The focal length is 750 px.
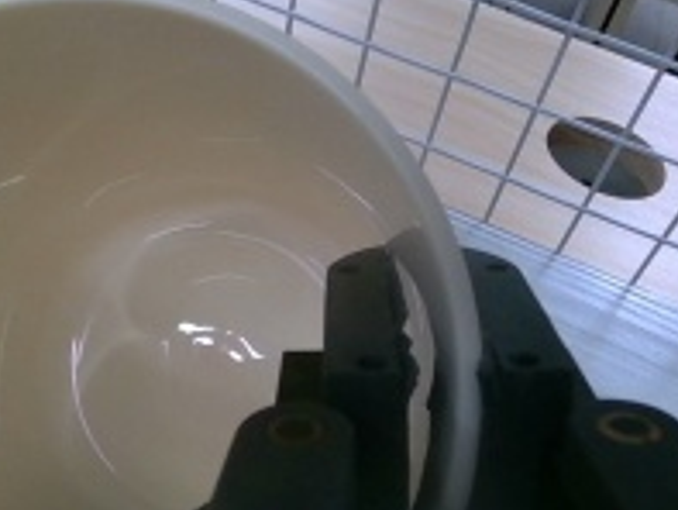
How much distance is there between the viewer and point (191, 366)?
6.63 inches

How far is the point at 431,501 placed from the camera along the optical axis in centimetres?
7.7

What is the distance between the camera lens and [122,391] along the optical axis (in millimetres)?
169

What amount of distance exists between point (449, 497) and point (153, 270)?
4.38 inches

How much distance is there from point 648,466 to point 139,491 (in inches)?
4.82

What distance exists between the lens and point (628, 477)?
0.204ft

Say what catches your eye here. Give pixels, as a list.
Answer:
- cream bowl (36, 353)

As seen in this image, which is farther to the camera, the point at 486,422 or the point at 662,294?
the point at 662,294

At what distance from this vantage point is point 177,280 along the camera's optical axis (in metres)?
0.172

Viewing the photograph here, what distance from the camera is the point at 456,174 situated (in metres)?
0.264

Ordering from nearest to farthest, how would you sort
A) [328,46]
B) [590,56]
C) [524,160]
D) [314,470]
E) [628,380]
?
[314,470]
[628,380]
[524,160]
[328,46]
[590,56]

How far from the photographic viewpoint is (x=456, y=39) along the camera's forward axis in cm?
34.1

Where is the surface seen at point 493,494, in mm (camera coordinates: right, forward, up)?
(16, 77, -25)

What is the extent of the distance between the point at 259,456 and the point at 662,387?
0.172 m

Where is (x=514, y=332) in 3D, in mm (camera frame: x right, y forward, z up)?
(20, 84, -9)

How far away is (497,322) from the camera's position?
87mm

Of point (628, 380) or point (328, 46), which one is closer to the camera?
point (628, 380)

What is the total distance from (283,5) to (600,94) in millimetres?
147
